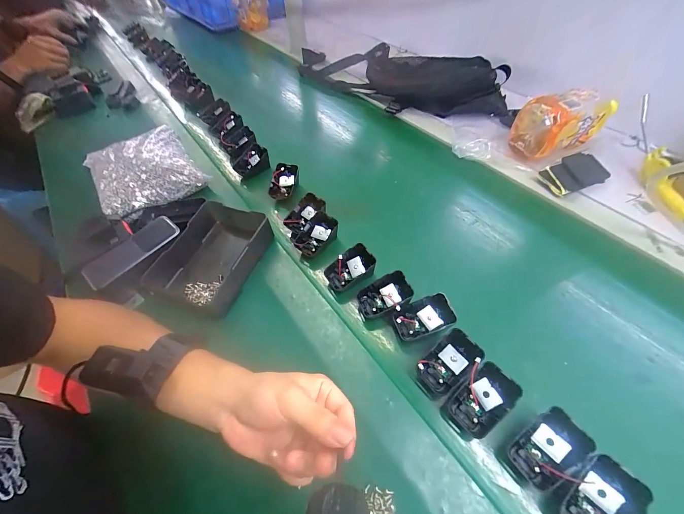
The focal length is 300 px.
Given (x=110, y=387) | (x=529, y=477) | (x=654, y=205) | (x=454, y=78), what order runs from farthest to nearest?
(x=454, y=78) → (x=654, y=205) → (x=529, y=477) → (x=110, y=387)

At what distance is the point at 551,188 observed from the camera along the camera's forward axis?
1.668 feet

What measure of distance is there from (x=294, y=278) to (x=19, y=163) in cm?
111.0

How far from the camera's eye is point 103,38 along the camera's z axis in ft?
3.368

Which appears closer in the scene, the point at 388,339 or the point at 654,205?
the point at 388,339

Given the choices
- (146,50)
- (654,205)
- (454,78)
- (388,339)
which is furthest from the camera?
(146,50)

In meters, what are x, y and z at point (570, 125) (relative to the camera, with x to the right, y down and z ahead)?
(0.386, -0.222, 0.504)

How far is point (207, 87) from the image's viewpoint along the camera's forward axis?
0.716m

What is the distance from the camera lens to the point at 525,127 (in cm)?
55.3

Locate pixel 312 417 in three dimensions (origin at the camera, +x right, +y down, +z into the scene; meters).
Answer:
(-0.022, 0.117, 0.217)

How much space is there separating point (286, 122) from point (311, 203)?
0.786 meters

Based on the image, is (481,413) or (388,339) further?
(388,339)

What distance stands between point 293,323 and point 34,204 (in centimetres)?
124.2

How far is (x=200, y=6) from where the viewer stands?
3.513ft

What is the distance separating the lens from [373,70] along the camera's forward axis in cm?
82.3

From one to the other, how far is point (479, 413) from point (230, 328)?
0.312 meters

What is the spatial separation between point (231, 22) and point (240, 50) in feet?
0.265

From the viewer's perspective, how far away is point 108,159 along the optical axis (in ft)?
1.888

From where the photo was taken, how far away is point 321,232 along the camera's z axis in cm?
46.3

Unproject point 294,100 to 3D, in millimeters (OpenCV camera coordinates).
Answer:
(-164, -533, 1018)

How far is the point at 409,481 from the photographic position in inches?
11.55

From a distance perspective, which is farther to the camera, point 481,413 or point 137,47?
point 137,47

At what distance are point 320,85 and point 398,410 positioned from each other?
0.817 m
